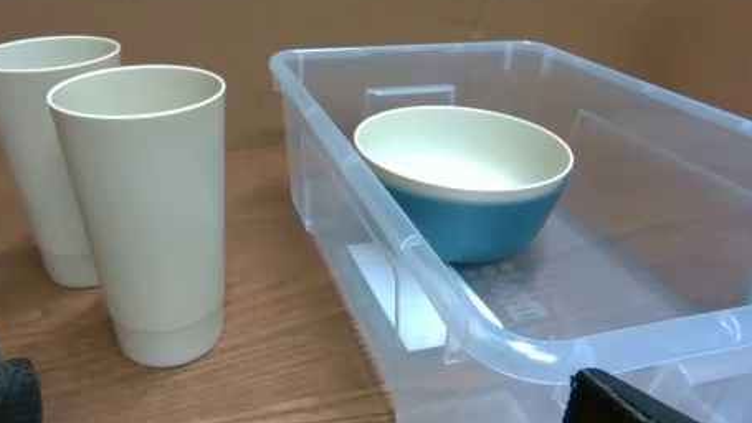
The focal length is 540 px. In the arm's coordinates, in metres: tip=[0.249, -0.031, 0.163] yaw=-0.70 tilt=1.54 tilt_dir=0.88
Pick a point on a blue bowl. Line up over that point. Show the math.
Blue bowl: pixel (473, 167)
Where the gripper would land: below the picture
Error right in the picture ≈ 0.150 m
Error up in the picture ≈ 0.370 m
Picture right, in the arm's axes = (cos(yaw), sin(yaw)) = (cos(-0.70), sin(-0.70)) = (0.765, -0.644)
Picture up, in the arm's axes = (-sin(yaw), cos(yaw)) = (0.644, 0.765)
Move = error right · picture right + error up · picture up = 0.150 · (0.765, -0.644) + 0.370 · (0.644, 0.765) = (0.353, 0.186) m
New position = tip + move = (0.249, -0.031) + (0.353, 0.186) = (0.602, 0.155) m
Length of the move = √(0.353² + 0.186²) = 0.399 m
Already lined up (within 0.02 m)? 0.399 ≥ 0.02, so no
